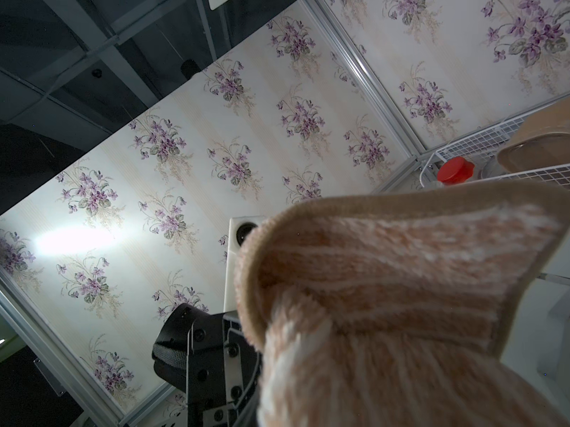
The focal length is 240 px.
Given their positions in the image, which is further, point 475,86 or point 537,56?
point 475,86

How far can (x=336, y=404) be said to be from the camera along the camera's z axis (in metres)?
0.04

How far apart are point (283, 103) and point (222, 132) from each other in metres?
0.18

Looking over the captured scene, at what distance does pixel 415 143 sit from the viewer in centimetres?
68.3

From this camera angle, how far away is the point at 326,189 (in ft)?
2.20

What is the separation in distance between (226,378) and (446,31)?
64.8 centimetres

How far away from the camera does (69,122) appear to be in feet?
7.16

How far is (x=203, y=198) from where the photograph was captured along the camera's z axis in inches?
24.39

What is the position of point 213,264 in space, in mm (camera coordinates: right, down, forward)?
(-185, 123, 624)

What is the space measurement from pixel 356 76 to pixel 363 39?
0.267ft

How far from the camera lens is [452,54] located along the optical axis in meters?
0.49

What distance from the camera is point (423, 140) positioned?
2.238 feet

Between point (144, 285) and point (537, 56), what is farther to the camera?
point (144, 285)

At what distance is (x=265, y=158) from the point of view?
643mm

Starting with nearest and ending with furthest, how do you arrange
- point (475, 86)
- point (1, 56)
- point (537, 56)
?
point (537, 56) < point (475, 86) < point (1, 56)

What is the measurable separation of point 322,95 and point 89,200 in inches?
25.56

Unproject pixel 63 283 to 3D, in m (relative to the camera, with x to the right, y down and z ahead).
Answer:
(-0.530, 0.155, 0.576)

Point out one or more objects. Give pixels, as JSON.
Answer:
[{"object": "cloth", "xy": [404, 295]}]
